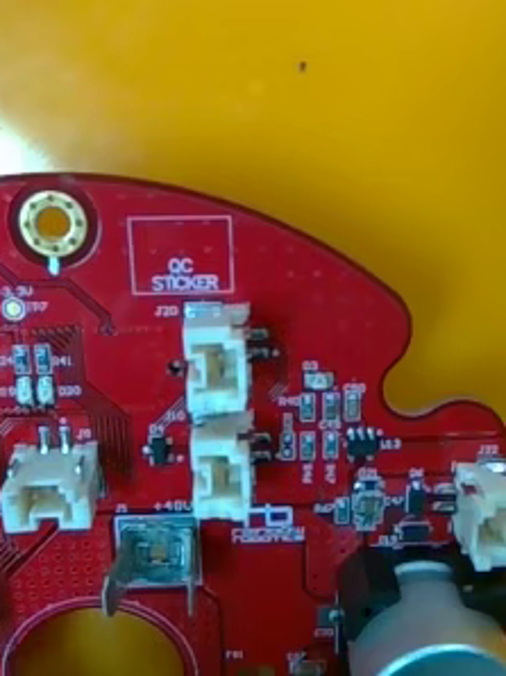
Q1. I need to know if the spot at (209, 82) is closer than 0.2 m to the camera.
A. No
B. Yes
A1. B.

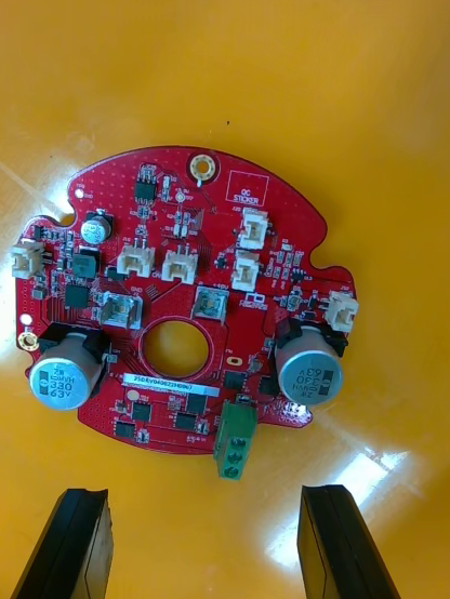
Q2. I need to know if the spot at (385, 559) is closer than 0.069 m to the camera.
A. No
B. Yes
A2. A.

